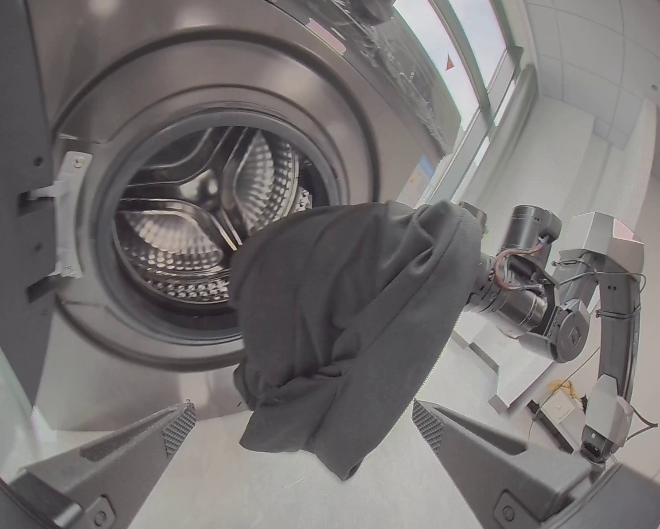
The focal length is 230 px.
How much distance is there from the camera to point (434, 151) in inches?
14.76

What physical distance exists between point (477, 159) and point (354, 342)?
242.5cm

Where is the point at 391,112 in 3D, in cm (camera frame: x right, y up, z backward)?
(8.6, 20.5, -28.0)

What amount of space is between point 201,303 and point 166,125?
28.9cm

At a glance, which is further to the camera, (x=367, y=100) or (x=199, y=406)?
(x=199, y=406)

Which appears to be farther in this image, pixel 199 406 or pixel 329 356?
pixel 199 406

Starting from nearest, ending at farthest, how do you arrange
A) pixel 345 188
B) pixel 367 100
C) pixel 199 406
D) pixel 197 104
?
pixel 197 104 → pixel 367 100 → pixel 345 188 → pixel 199 406

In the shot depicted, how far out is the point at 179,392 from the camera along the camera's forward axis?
330mm

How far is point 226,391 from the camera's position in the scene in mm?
412

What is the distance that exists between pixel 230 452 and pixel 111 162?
0.594 metres

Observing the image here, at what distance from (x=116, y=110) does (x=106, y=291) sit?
0.625ft

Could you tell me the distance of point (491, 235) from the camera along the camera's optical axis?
6.634 ft

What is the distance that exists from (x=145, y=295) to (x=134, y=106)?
0.810ft

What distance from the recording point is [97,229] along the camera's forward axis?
15.4 cm

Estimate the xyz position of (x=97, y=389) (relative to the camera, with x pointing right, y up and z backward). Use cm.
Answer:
(-36.1, -19.0, -21.6)

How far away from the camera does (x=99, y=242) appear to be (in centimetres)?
16.0

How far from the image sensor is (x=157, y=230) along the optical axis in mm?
423

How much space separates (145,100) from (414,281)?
0.263 metres

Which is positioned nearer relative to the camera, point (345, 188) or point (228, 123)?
point (228, 123)

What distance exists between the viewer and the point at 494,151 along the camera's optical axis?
5.967 feet

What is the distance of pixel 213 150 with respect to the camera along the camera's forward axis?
41.8 centimetres

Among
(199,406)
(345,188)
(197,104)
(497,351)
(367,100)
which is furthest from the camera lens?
(497,351)

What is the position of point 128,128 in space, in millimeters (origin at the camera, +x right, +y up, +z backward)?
(-167, 124, -138)
